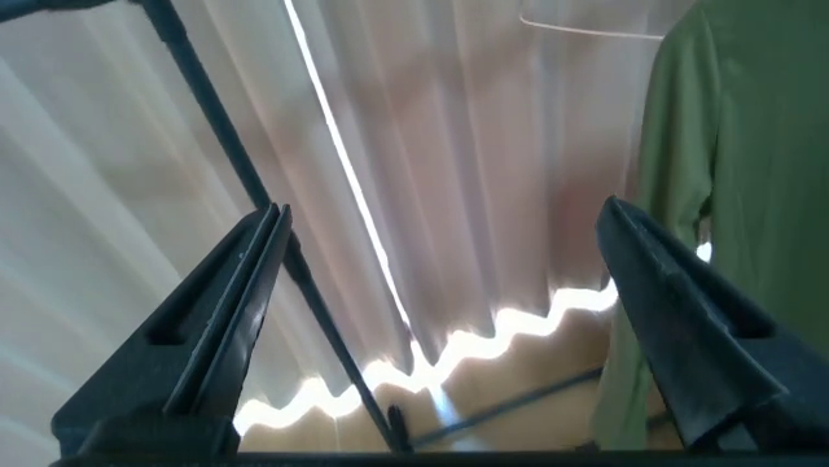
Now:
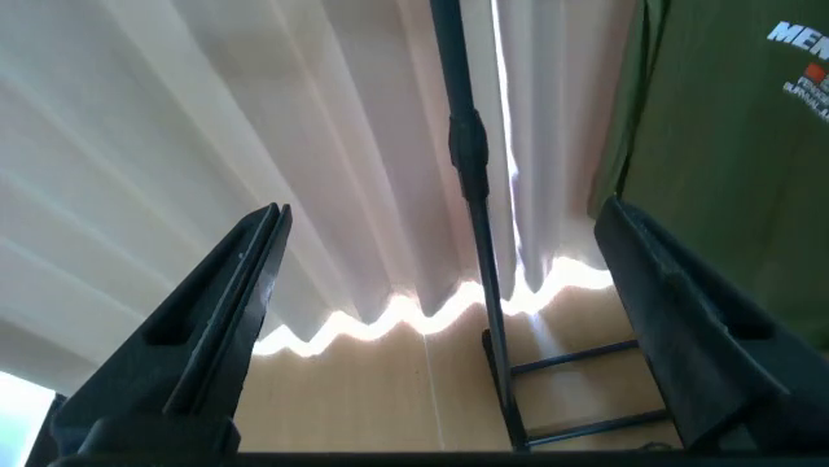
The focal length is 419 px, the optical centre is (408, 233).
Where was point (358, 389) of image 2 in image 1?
out of view
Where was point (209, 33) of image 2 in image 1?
[109, 164]
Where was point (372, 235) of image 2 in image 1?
[274, 324]
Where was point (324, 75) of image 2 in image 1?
[211, 192]
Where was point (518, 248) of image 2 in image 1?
[408, 325]
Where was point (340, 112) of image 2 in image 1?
[228, 220]
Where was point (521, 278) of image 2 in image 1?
[419, 352]
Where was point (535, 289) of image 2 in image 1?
[433, 362]
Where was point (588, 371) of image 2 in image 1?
[482, 433]
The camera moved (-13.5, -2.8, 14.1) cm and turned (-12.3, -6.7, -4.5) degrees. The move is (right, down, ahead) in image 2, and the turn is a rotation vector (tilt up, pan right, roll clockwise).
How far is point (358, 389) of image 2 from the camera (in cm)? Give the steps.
In image 1: out of view, so can't triangulate
Depth by eye ≈ 110.0 cm
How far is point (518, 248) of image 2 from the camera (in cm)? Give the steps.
In image 1: (408, 325)
Lens distortion: small
With the camera's turn undone = (408, 325) rotated by (12.3, 6.7, 4.5) degrees = (453, 236)
Shift in x = 453 - 518 = -65 px
Pixels from centre = 453 - 408 = 45 px
Depth = (focal length · move right - pixels from centre · move ahead) / shift = (419 · (-13.5) - 45 · 14.1) / (-65) = (-5656.5 - 634.5) / (-65) = -6291 / (-65) = 96.8 cm
